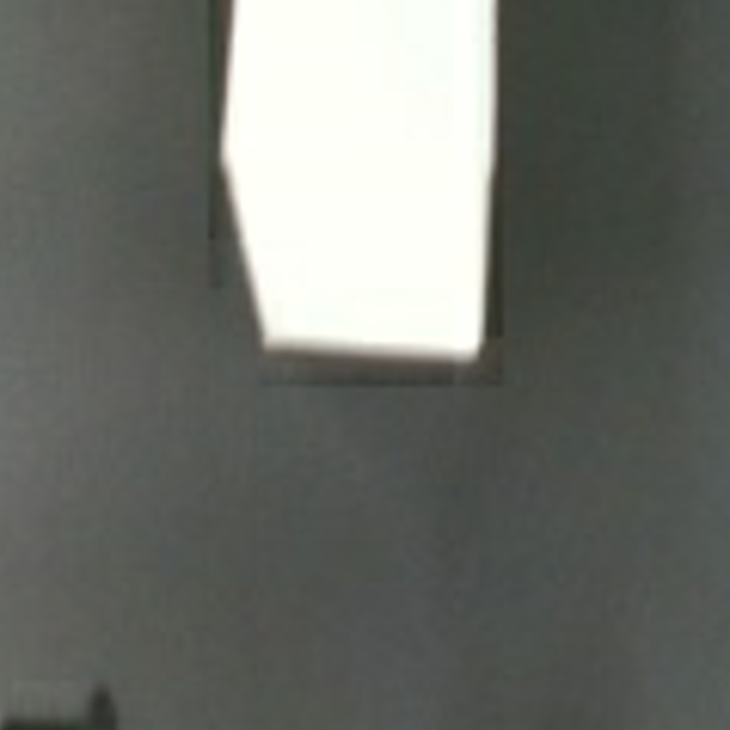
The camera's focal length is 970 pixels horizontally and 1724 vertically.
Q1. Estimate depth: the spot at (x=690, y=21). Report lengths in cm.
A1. 14.5 cm.

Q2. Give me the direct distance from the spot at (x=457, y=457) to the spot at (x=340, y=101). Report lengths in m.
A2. 0.036 m.

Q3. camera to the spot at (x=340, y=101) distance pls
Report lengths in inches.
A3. 4.3 in.

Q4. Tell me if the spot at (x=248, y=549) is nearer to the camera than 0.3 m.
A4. Yes.

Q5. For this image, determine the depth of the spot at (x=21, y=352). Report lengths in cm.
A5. 14.0 cm.

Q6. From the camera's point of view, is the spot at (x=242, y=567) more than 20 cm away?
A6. No.

